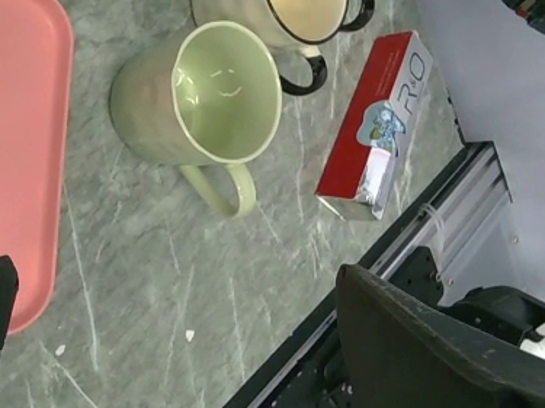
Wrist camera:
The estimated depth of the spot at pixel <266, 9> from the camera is 376 millimetres.
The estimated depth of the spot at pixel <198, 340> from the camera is 447 millimetres.
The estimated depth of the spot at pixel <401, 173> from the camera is 630 millimetres.
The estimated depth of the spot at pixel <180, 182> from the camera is 433 millimetres.
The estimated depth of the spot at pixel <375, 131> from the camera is 534 millimetres.
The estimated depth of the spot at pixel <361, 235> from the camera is 584 millimetres.
